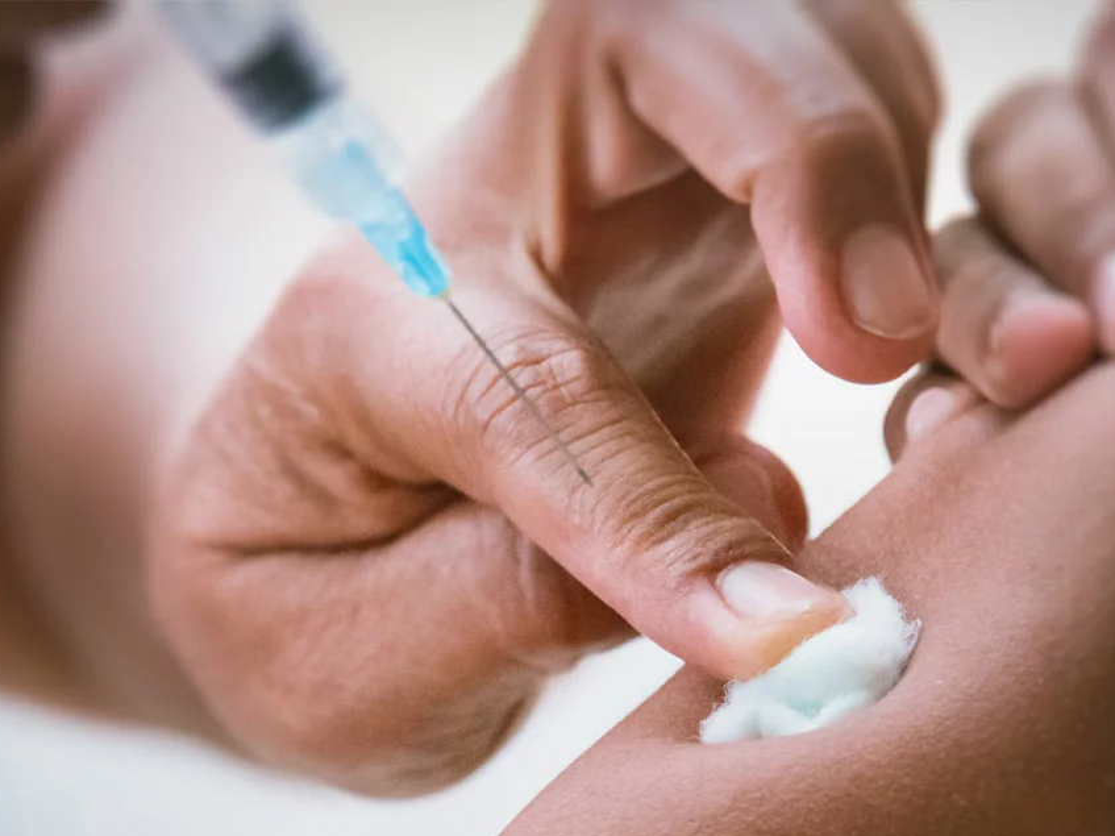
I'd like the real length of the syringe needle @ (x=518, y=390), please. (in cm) 2.5 centimetres
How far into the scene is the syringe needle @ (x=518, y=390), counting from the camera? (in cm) 19.1 centimetres
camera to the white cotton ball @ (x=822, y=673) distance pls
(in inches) 8.3 inches
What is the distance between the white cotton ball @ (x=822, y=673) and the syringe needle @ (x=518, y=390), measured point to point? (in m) 0.052 metres
